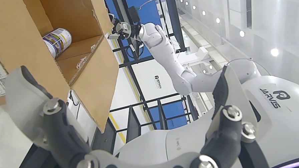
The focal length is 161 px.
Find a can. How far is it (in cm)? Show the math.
Position in the image: (57, 42)
Edge pixels: (53, 30), (64, 50)
Span in pixels = √((64 - 53)² + (50 - 30)²) = 23 px
Physical span ≈ 6.0 cm
Distance = focal length × physical span / span in pixels = 161 × 6.0 / 23 = 42.0 cm
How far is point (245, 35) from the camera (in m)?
5.068
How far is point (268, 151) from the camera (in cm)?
31.6
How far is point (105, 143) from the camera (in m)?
1.735
